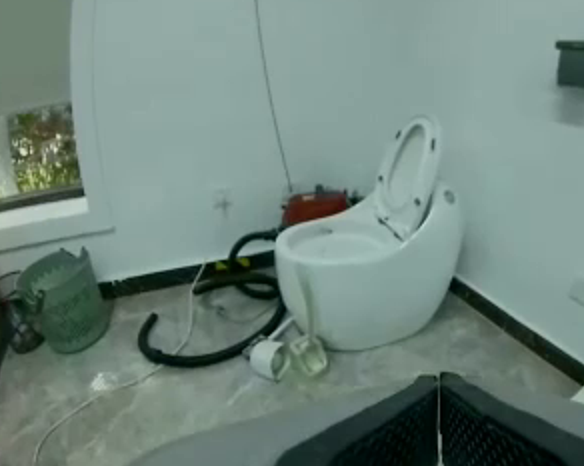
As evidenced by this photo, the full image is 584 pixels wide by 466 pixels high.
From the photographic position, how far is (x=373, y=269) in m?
0.876

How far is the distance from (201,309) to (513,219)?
4.466 feet

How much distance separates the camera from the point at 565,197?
0.663 metres

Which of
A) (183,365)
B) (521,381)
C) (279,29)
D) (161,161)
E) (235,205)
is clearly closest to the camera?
(521,381)

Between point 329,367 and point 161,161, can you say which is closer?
point 329,367

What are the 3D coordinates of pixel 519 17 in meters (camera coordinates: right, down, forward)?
(0.691, -0.770, 0.685)

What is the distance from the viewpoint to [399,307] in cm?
95.6

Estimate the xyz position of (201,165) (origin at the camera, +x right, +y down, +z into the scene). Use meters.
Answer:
(-0.424, -0.303, 1.459)

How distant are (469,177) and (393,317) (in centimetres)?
65.4

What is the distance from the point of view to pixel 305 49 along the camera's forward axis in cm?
131.8

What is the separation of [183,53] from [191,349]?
1.176 meters

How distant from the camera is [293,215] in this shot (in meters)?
1.362

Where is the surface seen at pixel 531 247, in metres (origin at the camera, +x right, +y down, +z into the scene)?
(0.815, 0.056, 0.822)

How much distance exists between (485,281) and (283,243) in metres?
0.837

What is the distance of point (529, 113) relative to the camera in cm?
73.7

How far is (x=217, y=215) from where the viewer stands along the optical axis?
1.560 metres

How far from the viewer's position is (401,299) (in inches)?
36.95

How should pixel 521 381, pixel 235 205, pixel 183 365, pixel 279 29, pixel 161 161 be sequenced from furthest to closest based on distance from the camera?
pixel 235 205 → pixel 161 161 → pixel 279 29 → pixel 183 365 → pixel 521 381

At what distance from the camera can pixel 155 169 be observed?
1.420 metres

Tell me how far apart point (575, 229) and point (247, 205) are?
1418 mm

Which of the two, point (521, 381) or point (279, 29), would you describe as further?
point (279, 29)

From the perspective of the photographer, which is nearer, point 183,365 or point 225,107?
point 183,365

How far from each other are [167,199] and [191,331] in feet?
1.953
